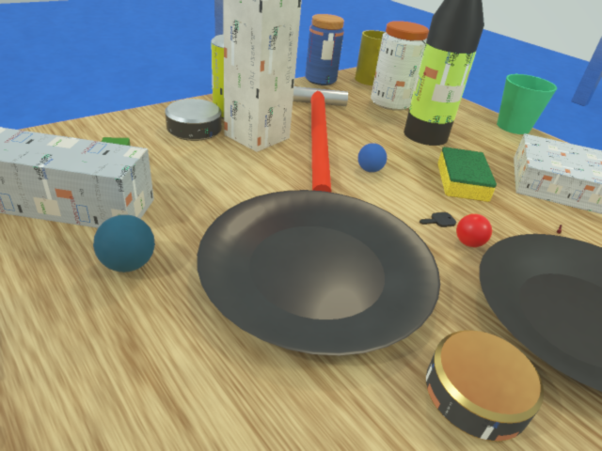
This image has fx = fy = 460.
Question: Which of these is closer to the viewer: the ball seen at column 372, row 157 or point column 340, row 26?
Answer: the ball seen at column 372, row 157

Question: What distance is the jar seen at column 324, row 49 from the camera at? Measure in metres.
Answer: around 0.883 m

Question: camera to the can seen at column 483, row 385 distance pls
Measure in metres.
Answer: around 0.349 m

